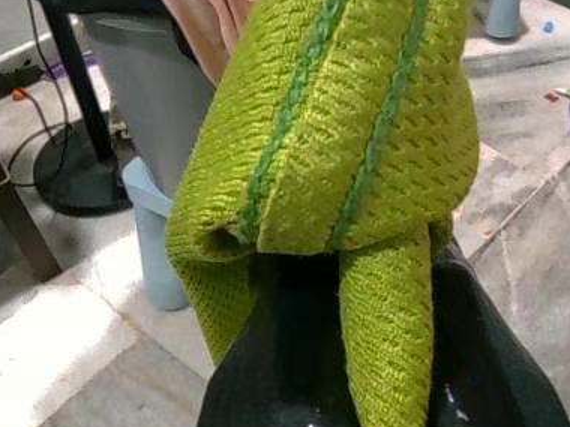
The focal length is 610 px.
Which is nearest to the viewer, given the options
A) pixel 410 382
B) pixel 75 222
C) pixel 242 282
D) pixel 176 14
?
pixel 410 382

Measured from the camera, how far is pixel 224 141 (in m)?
0.066

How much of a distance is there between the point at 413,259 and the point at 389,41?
0.022 m

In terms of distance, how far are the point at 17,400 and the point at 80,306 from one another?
0.175 metres

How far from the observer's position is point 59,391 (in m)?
0.960

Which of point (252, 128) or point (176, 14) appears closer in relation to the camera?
point (252, 128)

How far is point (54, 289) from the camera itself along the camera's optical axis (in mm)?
1084

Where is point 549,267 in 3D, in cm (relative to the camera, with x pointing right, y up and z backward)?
(46.3, -9.4, -104.9)

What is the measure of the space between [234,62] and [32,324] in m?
1.077

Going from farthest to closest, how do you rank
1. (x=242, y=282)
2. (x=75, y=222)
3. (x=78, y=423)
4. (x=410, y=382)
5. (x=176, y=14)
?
1. (x=75, y=222)
2. (x=78, y=423)
3. (x=176, y=14)
4. (x=242, y=282)
5. (x=410, y=382)

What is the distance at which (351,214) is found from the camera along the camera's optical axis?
0.060 metres

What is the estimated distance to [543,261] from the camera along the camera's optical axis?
3.468 ft

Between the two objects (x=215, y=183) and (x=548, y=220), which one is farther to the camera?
(x=548, y=220)

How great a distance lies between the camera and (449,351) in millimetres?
63

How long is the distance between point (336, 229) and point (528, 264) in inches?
42.70

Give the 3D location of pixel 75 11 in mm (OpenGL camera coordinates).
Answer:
(-192, 187, -565)

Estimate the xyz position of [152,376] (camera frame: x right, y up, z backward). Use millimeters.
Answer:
(-205, -253, -963)

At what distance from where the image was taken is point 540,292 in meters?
1.018

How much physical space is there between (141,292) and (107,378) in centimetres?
15.8

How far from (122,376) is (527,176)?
2.732ft

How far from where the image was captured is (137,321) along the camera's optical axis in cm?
102.9

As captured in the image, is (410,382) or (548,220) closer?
(410,382)

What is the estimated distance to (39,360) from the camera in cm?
99.7
